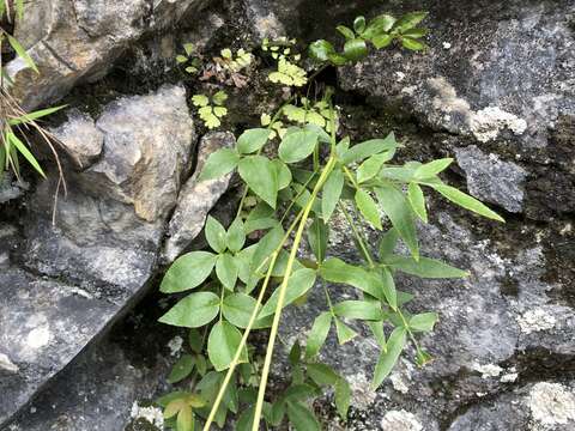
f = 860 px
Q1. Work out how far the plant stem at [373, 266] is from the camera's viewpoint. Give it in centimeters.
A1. ~50 centimeters

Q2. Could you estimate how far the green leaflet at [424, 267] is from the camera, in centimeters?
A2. ~49 centimeters

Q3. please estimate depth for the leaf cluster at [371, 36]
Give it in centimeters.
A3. ~55 centimeters

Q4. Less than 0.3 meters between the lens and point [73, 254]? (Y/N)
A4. N

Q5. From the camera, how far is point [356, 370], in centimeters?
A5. ~57 centimeters

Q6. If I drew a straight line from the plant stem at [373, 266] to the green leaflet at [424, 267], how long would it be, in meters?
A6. ~0.03 meters

